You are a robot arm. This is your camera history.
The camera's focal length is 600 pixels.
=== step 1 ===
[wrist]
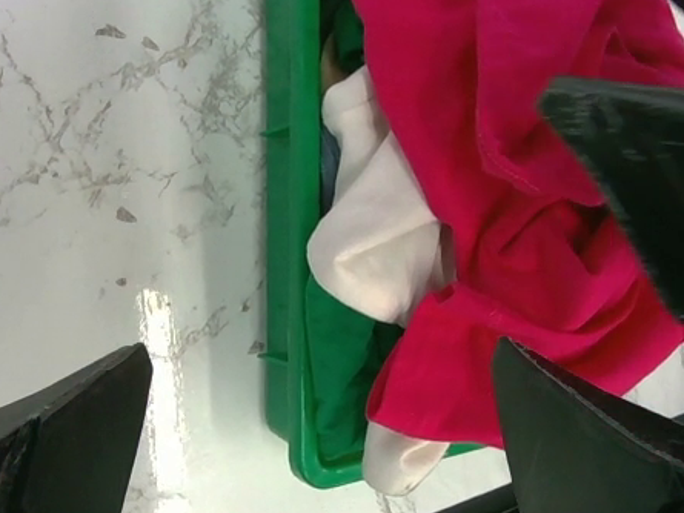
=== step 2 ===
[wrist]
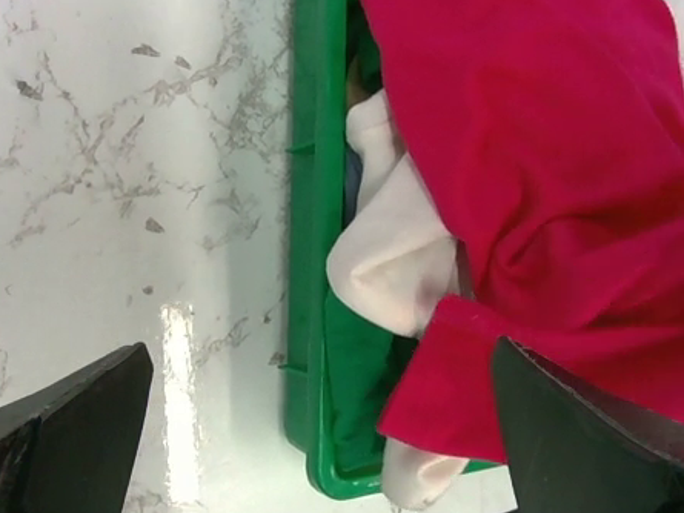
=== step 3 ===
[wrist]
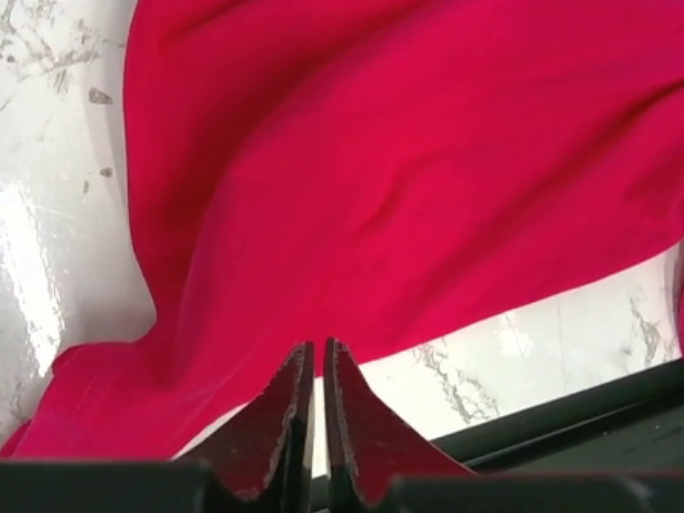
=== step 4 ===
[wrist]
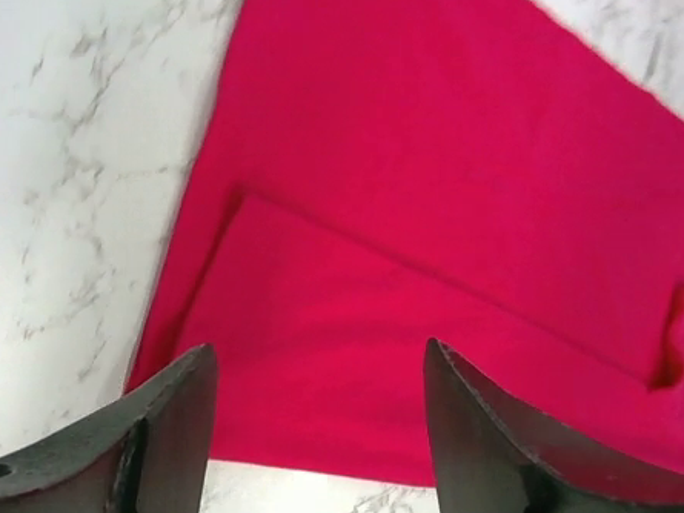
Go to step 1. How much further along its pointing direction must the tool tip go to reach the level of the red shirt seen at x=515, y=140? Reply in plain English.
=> Along the gripper's pointing direction, the red shirt seen at x=515, y=140 lies ahead of the fingertips by 9.9 cm.
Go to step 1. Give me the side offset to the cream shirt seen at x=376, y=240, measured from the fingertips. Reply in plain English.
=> I need to move sideways to line up with the cream shirt seen at x=376, y=240, and the move is 2.5 cm to the right.
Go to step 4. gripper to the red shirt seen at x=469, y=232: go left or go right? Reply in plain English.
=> Aligning the TCP with the red shirt seen at x=469, y=232 requires a shift to the right.
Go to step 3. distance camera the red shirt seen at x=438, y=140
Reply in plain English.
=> In camera coordinates, the red shirt seen at x=438, y=140 has a depth of 30.6 cm.
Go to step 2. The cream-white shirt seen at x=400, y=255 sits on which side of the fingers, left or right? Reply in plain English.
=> The cream-white shirt seen at x=400, y=255 lies to the gripper's right.
